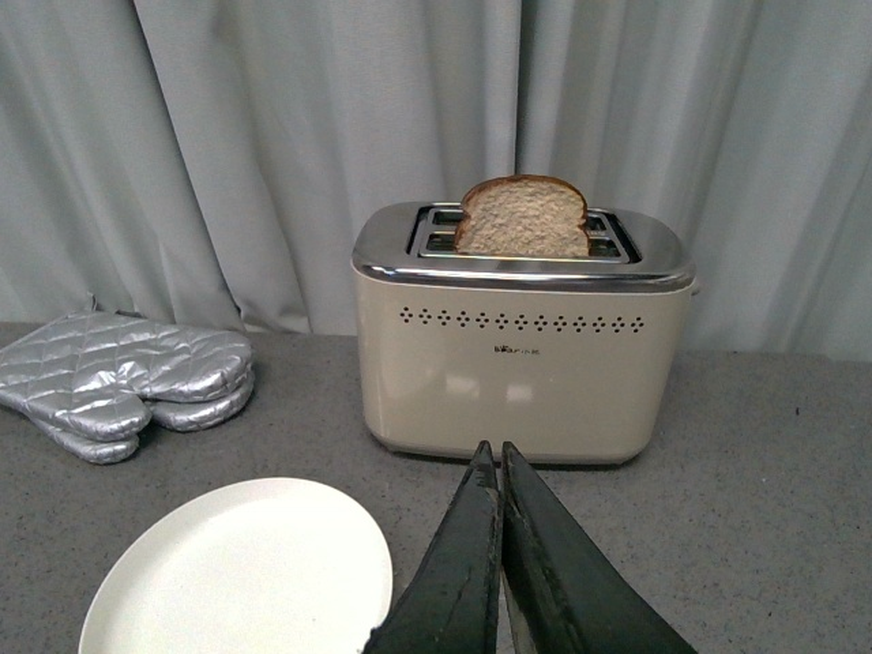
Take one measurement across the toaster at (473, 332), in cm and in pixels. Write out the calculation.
Physical size ≈ 23.9 cm
Edge pixels: (357, 328), (678, 340)
Size in pixels = √((678 − 357)² + (340 − 328)²) = 321 px
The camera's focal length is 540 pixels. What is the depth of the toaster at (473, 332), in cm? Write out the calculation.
Depth = focal length × physical size / size in pixels = 540 × 23.9 / 321 = 40.2 cm
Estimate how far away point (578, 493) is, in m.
0.44
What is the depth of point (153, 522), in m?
0.42
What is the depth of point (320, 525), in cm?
40.7
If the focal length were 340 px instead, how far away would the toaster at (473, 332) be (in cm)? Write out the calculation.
Depth = focal length × physical size / size in pixels = 340 × 23.9 / 321 = 25.3 cm
